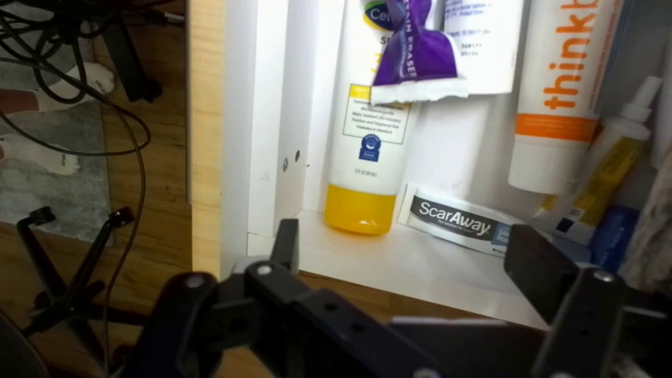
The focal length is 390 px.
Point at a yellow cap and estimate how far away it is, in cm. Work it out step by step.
Position in the image: (358, 211)
Edges: (325, 205), (391, 216)
Size in the image = √((391 − 325)² + (216 − 205)²) = 67 px
True size ≈ 4.3 cm
Depth = focal length × true size ÷ size in the image = 390 × 4.3 ÷ 67 = 25.0 cm
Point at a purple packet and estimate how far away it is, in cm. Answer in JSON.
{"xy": [418, 76], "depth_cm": 20.2}
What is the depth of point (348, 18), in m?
0.224
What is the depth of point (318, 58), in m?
0.243
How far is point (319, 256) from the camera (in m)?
0.234
